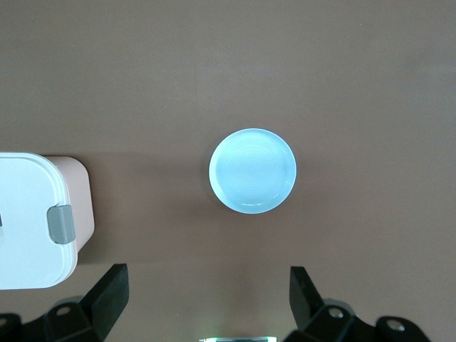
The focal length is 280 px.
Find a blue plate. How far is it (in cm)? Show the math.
Location: (252, 167)
Edge pixels: (209, 171), (296, 171)
Size in pixels = 296 - 209 = 87 px
True size ≈ 18.4 cm
Depth = focal length × true size / size in pixels = 280 × 18.4 / 87 = 59.2 cm
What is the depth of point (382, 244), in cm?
64.2
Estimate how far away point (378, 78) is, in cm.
56.7
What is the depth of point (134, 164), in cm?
59.4
